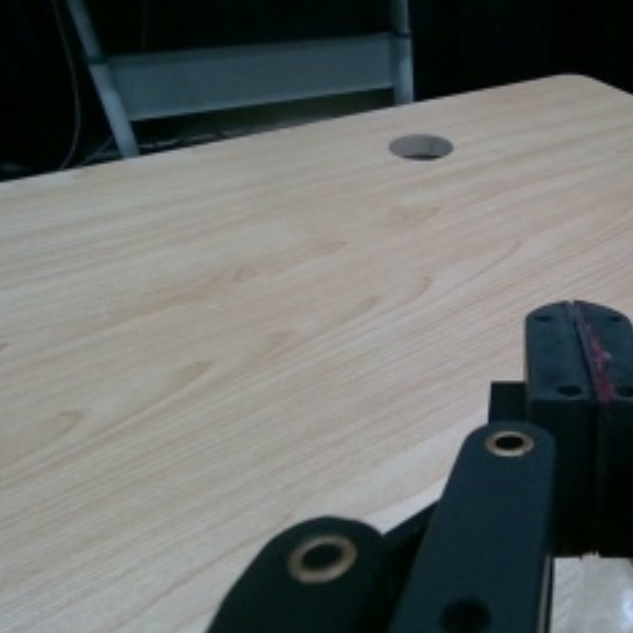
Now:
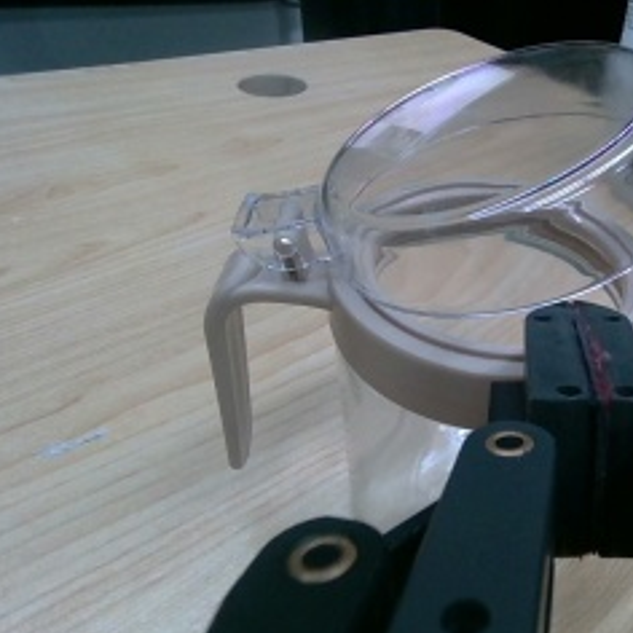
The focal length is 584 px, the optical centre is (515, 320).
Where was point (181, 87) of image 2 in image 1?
[338, 152]
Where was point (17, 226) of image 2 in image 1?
[214, 313]
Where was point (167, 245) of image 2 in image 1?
[348, 335]
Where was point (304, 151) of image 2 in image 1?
[462, 223]
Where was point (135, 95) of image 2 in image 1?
[298, 162]
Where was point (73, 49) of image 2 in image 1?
[211, 86]
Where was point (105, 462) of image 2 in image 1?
hidden
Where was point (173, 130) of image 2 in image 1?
[337, 201]
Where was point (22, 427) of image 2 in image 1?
[244, 548]
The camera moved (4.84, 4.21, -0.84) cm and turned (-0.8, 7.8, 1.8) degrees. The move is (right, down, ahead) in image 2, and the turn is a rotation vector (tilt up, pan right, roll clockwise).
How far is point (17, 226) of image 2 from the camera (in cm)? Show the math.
Same point in image 1: (214, 313)
Lens distortion: small
Without the rotation = (214, 313) rotated by (0.8, -7.8, -1.8) degrees = (105, 315)
Parallax in y = 315 - 226 = 89 px
Pixels from centre = 315 - 320 = -5 px
Depth = (focal length × move down - pixels from centre × move ahead) / parallax = (584 × 4.21 - (-5) × (-0.84)) / 89 = (2458.64 - 4.2) / 89 = 2454.44 / 89 = 27.6 cm
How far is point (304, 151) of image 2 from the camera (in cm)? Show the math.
Same point in image 1: (462, 223)
Lens distortion: small
Without the rotation = (462, 223) rotated by (0.8, -7.8, -1.8) degrees = (377, 215)
Parallax in x = 377 - 304 = 73 px
Pixels from centre = 377 - 515 = -138 px
Depth = (focal length × move right - pixels from centre × move ahead) / parallax = (584 × 4.84 - (-138) × (-0.84)) / 73 = (2826.56 - 115.92) / 73 = 2710.64 / 73 = 37.1 cm
